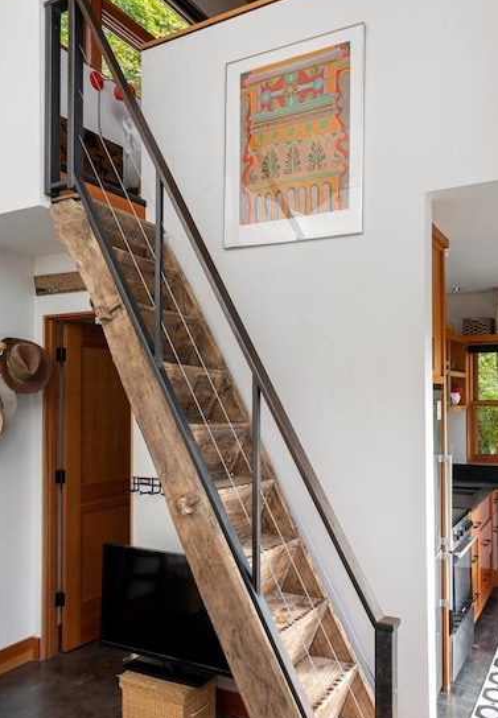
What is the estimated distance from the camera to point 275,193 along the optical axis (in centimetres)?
317

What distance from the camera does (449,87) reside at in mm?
2666

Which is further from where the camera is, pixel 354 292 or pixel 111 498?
pixel 111 498

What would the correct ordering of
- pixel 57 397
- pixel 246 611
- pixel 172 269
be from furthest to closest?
pixel 57 397 > pixel 172 269 > pixel 246 611

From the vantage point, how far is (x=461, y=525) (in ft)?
12.3

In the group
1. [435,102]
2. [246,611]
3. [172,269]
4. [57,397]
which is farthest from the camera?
[57,397]

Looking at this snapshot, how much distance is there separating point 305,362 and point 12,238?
6.06 ft

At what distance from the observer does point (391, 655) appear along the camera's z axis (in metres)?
2.09

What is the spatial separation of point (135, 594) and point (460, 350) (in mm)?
3602

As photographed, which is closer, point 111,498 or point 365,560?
point 365,560

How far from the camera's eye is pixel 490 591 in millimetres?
5145

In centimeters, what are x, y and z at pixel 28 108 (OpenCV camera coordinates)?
(-103, -118, 301)

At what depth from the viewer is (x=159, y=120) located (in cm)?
364

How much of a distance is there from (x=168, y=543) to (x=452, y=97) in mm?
2662

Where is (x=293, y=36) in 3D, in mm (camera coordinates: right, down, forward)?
(228, -1632, 3111)

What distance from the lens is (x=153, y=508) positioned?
3.58m

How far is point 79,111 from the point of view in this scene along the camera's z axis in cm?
294

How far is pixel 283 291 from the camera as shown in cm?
315

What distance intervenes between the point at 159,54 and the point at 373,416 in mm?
2430

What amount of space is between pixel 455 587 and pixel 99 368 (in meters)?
2.63

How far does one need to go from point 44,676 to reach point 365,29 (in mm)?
3941

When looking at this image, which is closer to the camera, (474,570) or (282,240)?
(282,240)

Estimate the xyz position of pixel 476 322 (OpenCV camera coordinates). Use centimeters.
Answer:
(205, -33, 559)
